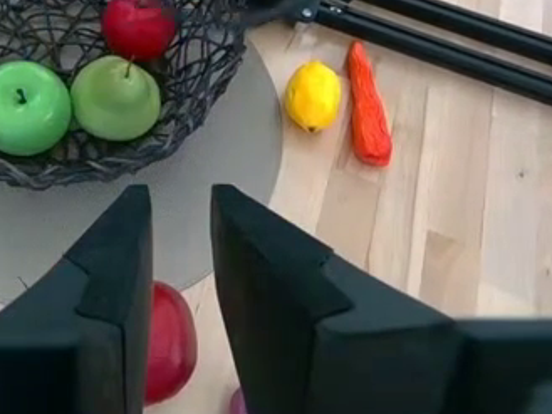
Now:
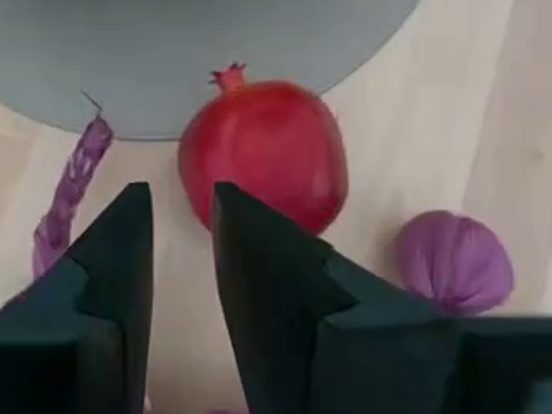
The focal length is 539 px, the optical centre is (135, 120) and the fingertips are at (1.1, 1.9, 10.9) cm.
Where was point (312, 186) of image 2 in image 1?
[171, 359]
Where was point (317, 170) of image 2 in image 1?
[174, 348]
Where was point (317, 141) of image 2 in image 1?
[175, 326]
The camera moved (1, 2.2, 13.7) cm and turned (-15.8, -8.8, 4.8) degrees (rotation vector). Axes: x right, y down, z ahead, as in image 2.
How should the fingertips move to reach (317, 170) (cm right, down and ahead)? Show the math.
Same point in image 1: (174, 348)
Lens distortion: small
Corrected for the turn = (174, 348) rotated by (15.8, 8.8, -4.8) degrees = (265, 184)
Shift in x = 265 - 317 = -52 px
Pixels from centre = 265 - 135 = 130 px
Depth = (focal length * move right - pixels from centre * move ahead) / shift = (539 * 1 - 130 * 13.7) / (-52) = (539 - 1781) / (-52) = -1242 / (-52) = 23.9 cm
Right of the camera = (x - centre x) * depth / focal length = (317 - 135) * 23.9 / 539 = 8.1 cm
Down from the camera = (y - centre y) * depth / focal length = (170 - 120) * 23.9 / 539 = 2.2 cm
Offset = (right, down, depth) - fingertips = (8.1, 2.2, 23.9) - (1.1, 1.9, 10.9) = (7.0, 0.3, 13.0) cm
Is that point where the fingertips would close? no
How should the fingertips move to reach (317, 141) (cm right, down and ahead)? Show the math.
Same point in image 1: (175, 326)
Lens distortion: small
Corrected for the turn = (175, 326) rotated by (15.8, 8.8, -4.8) degrees = (266, 164)
Shift in x = 266 - 317 = -51 px
Pixels from centre = 266 - 135 = 131 px
Depth = (focal length * move right - pixels from centre * move ahead) / shift = (539 * 1 - 131 * 13.7) / (-51) = (539 - 1794.7) / (-51) = -1255.7 / (-51) = 24.6 cm
Right of the camera = (x - centre x) * depth / focal length = (317 - 135) * 24.6 / 539 = 8.3 cm
Down from the camera = (y - centre y) * depth / focal length = (141 - 120) * 24.6 / 539 = 1.0 cm
Offset = (right, down, depth) - fingertips = (8.3, 1.0, 24.6) - (1.1, 1.9, 10.9) = (7.2, -0.9, 13.7) cm
Is that point where the fingertips would close? no
